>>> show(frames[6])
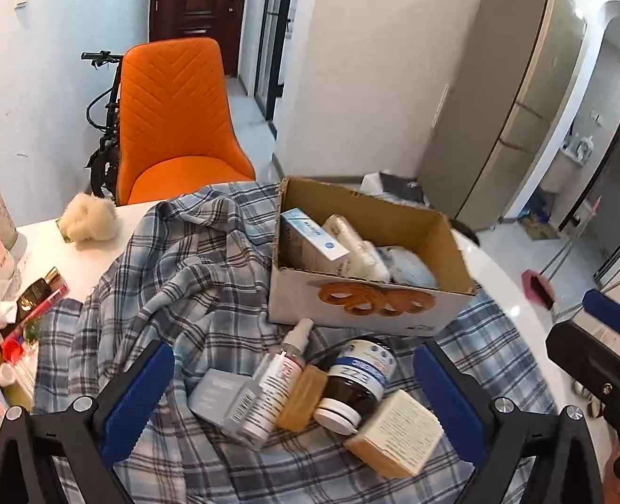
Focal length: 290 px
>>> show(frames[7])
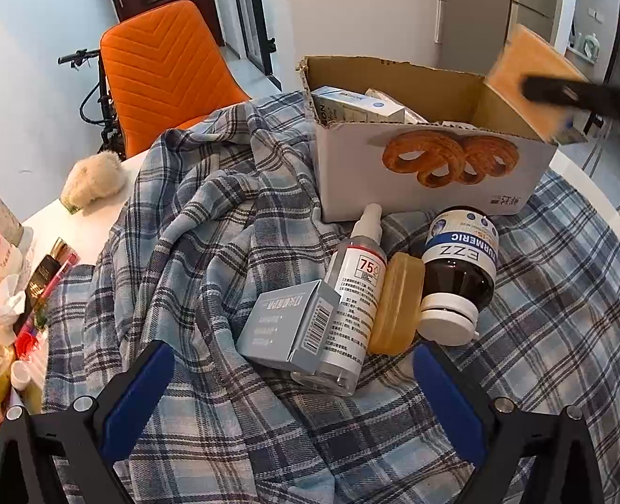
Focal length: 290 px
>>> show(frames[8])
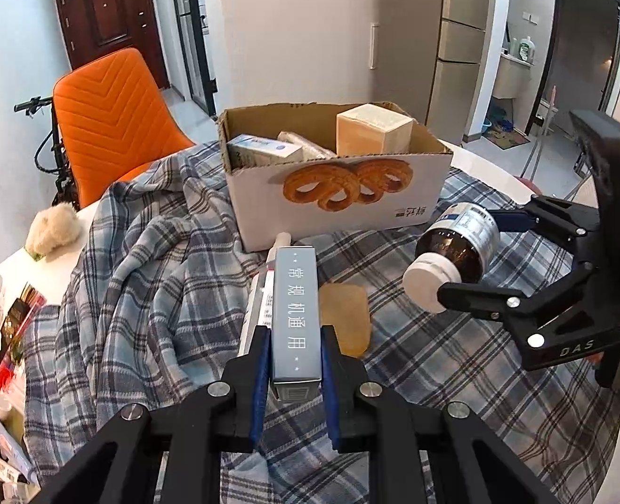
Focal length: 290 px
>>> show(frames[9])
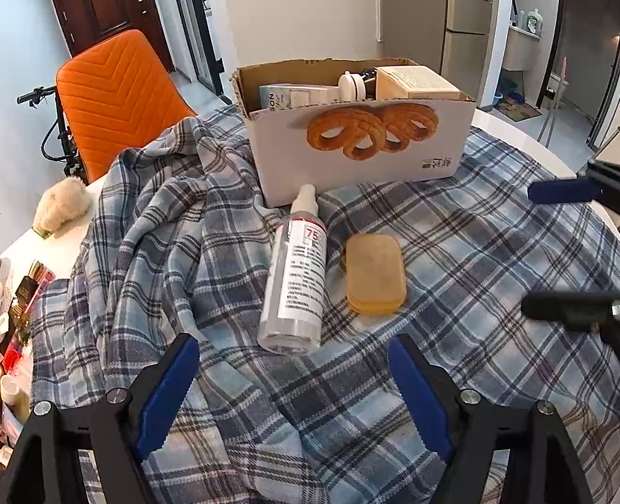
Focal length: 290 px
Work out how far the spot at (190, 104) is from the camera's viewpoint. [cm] around 219.2 cm
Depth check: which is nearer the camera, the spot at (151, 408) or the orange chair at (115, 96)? the spot at (151, 408)
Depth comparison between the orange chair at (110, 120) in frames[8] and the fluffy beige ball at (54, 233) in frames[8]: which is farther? the orange chair
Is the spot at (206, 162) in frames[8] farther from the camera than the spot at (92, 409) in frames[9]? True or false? true
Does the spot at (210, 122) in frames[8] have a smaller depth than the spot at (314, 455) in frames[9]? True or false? false
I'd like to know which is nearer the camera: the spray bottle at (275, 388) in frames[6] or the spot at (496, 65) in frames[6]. the spray bottle at (275, 388) in frames[6]
